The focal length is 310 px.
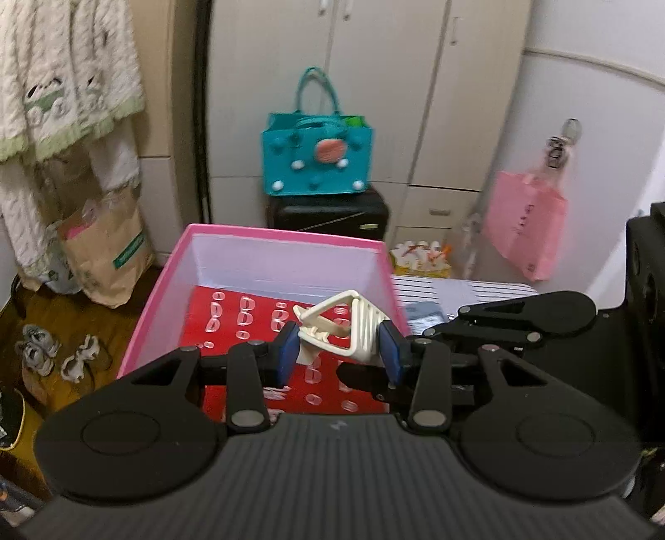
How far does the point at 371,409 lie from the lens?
0.256m

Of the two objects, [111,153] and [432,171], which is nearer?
[111,153]

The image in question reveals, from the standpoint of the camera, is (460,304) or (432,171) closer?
(460,304)

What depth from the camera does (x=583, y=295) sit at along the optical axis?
13.9 centimetres

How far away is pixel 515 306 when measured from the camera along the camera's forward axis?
0.164 metres

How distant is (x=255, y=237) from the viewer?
31.3cm

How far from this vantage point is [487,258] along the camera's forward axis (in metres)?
1.108

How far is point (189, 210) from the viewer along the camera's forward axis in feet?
3.886

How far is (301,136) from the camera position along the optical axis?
74.3 centimetres

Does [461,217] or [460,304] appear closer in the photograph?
[460,304]

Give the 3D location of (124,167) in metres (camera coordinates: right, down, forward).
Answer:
(-0.741, -0.314, 0.876)

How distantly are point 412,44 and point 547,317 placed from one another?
948mm

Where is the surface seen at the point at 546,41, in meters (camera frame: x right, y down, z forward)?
(0.754, -0.770, 0.707)

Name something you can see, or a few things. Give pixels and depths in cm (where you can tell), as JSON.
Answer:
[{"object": "pink bag", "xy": [525, 229], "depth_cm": 83.6}, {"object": "cream plastic folding stand", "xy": [349, 327]}, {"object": "open pink box", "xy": [266, 258], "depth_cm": 32.7}, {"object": "teal tote bag", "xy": [317, 155], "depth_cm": 76.7}, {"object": "black suitcase", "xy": [332, 214], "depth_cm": 85.9}]

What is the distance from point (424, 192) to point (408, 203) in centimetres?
7.6

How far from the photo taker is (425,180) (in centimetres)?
110.5

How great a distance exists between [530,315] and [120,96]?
1.030 meters

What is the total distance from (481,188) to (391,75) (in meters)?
0.610
